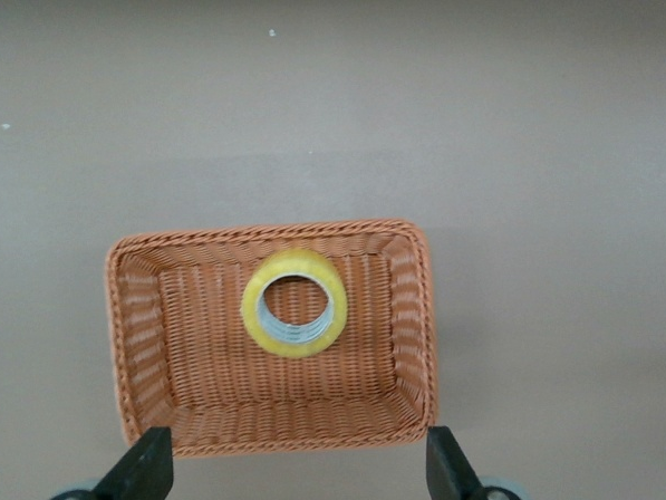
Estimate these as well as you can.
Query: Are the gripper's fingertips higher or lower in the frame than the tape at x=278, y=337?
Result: lower
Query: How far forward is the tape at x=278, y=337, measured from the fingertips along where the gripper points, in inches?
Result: roughly 11.4 inches
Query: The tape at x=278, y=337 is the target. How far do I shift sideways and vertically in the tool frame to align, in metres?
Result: left: 0.043 metres; down: 0.032 metres
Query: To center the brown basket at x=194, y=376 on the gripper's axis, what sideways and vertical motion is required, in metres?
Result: left: 0.142 metres; down: 0.085 metres
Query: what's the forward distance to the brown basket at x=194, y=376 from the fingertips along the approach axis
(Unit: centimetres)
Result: roughly 32.1 centimetres
